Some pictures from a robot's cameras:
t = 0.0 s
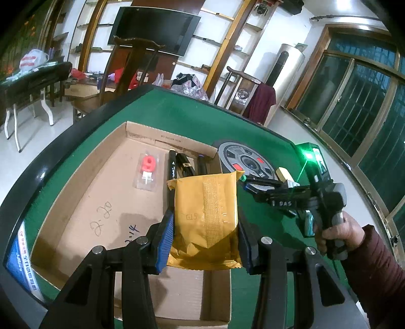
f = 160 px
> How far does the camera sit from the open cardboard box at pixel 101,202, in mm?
~173 millimeters
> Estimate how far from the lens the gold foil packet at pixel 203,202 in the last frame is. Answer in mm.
~104 millimeters
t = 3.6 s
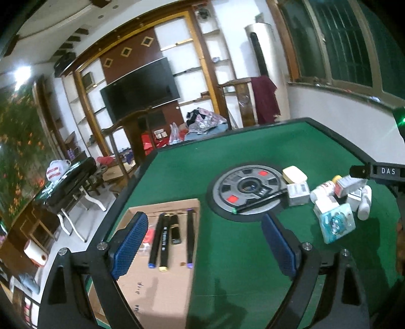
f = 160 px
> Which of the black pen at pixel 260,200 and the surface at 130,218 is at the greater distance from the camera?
the surface at 130,218
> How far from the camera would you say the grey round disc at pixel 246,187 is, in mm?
~377 millimeters
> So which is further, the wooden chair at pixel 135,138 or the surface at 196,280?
the wooden chair at pixel 135,138
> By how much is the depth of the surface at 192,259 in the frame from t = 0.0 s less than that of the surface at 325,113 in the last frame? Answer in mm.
1076 millimeters
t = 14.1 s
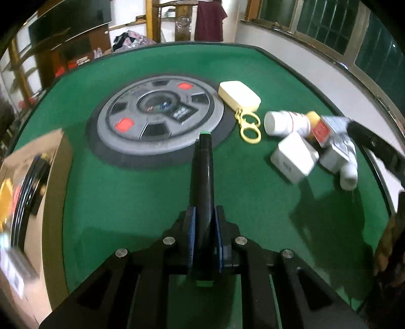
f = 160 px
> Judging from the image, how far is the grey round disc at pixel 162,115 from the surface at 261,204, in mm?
~168 millimeters
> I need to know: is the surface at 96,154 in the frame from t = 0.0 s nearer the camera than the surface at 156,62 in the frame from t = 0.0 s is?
yep
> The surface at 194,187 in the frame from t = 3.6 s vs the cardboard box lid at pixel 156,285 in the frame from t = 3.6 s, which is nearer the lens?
the cardboard box lid at pixel 156,285 in the frame from t = 3.6 s
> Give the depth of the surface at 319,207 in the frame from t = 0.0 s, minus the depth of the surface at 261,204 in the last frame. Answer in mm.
31 millimeters
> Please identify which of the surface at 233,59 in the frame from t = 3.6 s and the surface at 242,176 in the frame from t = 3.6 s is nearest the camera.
the surface at 242,176 in the frame from t = 3.6 s
